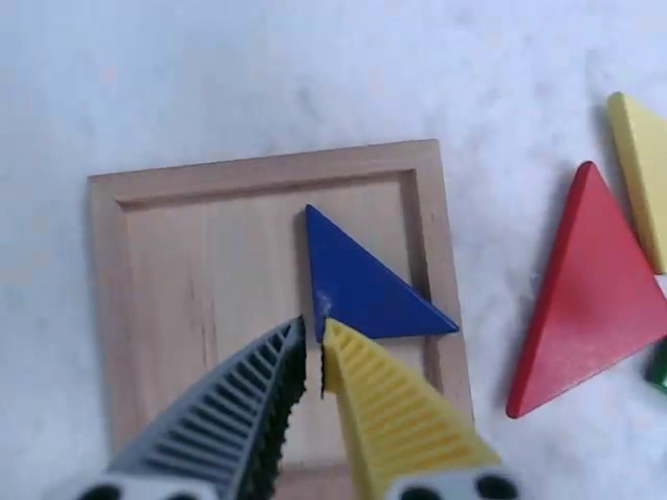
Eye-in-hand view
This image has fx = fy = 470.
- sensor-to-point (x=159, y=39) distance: 0.17 metres
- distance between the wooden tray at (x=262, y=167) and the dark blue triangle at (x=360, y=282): 0.05 metres
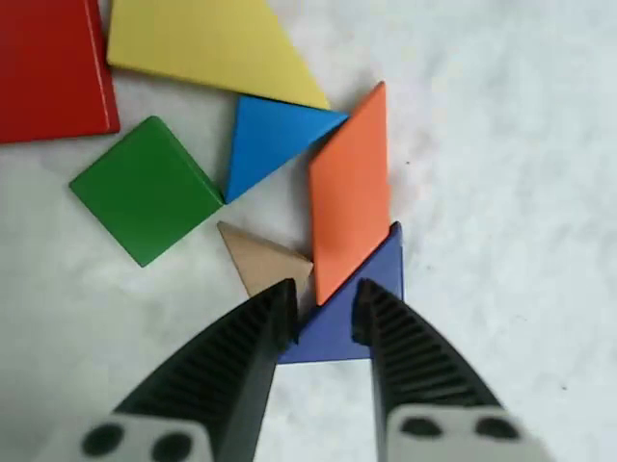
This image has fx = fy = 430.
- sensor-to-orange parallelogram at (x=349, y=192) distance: 0.14 metres
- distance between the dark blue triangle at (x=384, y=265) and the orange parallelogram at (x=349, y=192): 0.03 metres
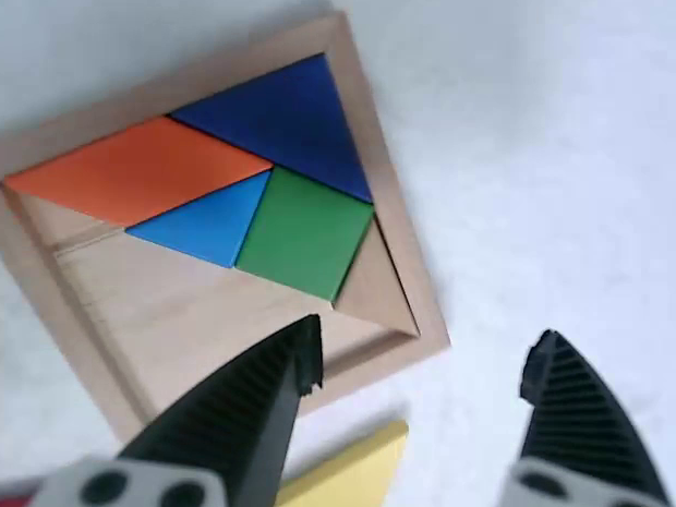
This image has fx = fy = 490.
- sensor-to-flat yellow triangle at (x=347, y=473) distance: 0.19 metres
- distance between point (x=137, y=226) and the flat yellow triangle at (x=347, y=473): 0.12 metres
